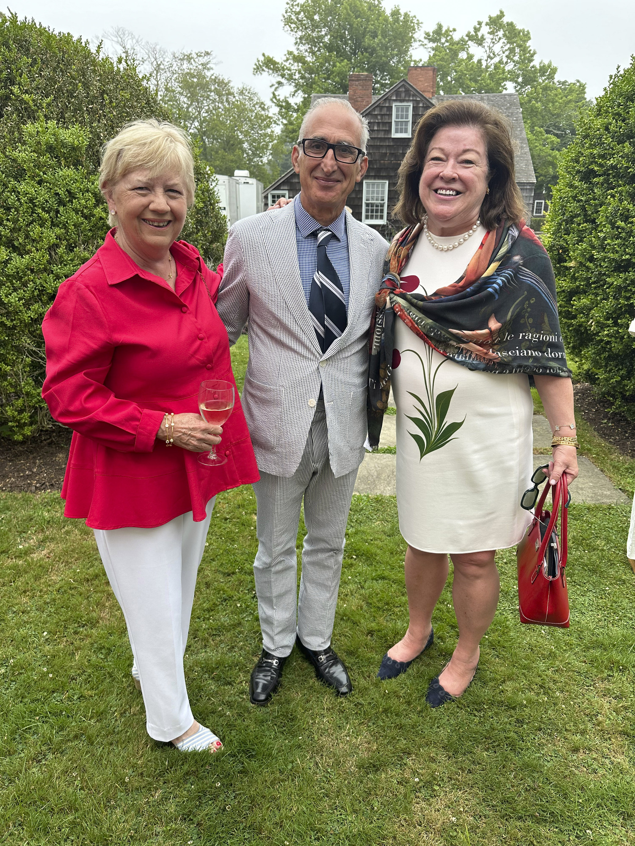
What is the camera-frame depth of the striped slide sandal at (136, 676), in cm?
265.2
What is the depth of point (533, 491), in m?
2.320
